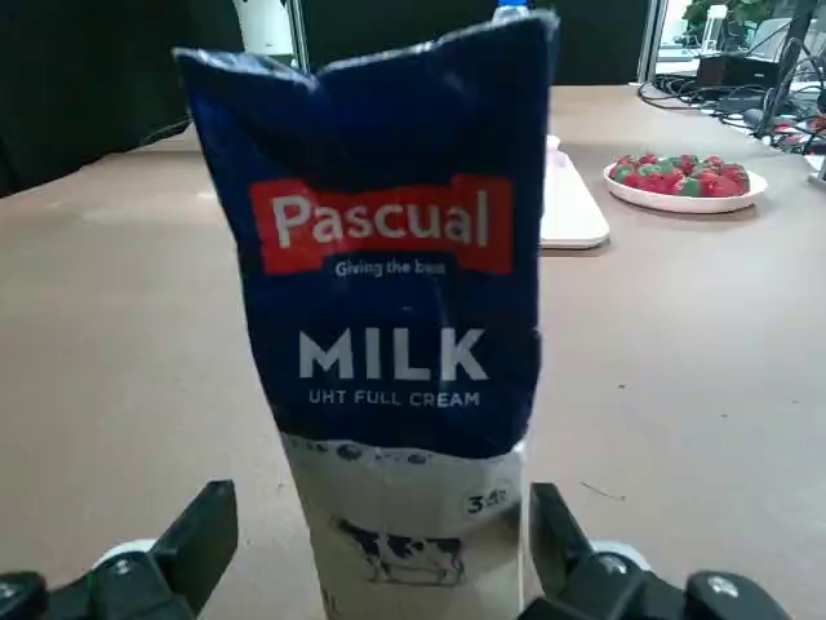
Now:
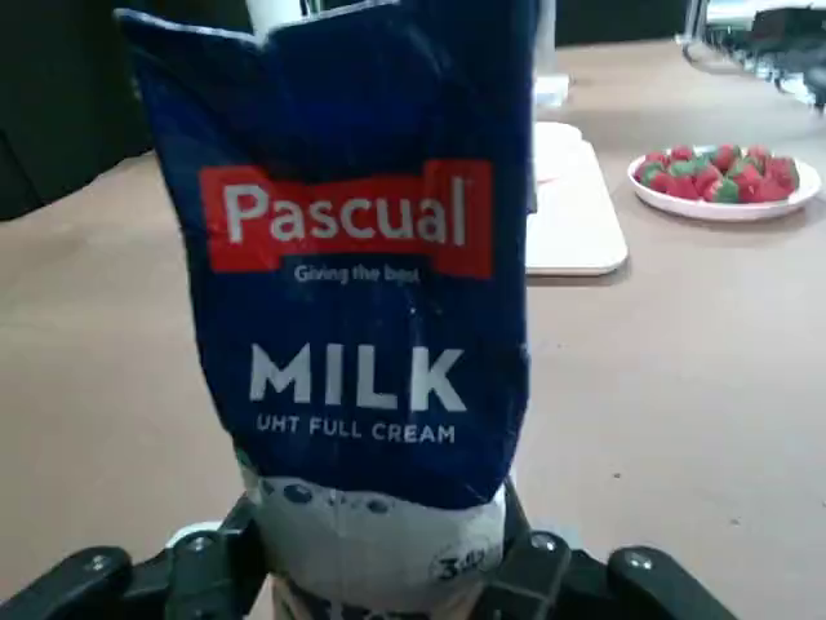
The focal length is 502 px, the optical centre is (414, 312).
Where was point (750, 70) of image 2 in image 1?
[696, 107]
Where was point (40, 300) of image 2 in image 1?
[37, 262]
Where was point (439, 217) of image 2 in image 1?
moved
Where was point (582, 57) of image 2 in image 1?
hidden
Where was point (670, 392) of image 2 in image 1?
[656, 329]
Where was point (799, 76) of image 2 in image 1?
[738, 113]
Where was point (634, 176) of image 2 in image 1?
[608, 175]
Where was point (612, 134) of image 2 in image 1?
[582, 149]
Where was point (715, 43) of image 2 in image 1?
[665, 87]
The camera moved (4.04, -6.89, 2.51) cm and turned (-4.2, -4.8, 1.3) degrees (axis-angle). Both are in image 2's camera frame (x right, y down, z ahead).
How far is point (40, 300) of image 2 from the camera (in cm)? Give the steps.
Match in image 1: (37, 262)
Lens distortion: small
Without the rotation = (37, 262) rotated by (4.2, 4.8, -1.3) degrees = (95, 236)
Parallax in y = 236 - 300 = -64 px
Pixels from centre = 236 - 312 = -76 px
Depth = (focal length * move down - pixels from centre * move ahead) / parallax = (502 * (-6.89) - (-76) * 2.51) / (-64) = (-3458.78 - (-190.76)) / (-64) = -3268.02 / (-64) = 51.1 cm
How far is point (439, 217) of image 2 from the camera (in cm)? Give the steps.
Match in image 1: it moved, so can't triangulate
Estimated depth: about 7.7 cm
